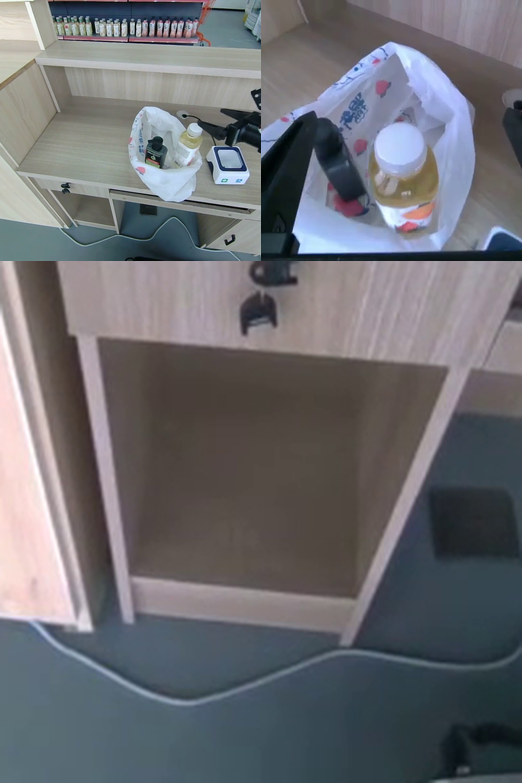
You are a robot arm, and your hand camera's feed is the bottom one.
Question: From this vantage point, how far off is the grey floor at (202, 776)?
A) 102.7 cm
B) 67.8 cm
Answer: A

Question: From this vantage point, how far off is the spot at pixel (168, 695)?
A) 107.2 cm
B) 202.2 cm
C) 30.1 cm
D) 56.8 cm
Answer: A

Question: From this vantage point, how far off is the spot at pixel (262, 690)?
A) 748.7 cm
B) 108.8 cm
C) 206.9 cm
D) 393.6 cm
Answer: B

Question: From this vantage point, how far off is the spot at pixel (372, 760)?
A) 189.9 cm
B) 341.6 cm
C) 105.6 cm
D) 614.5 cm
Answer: C

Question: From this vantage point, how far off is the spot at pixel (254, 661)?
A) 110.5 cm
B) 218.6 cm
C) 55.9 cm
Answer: A

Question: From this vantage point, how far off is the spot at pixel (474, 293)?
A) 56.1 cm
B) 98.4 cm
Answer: A

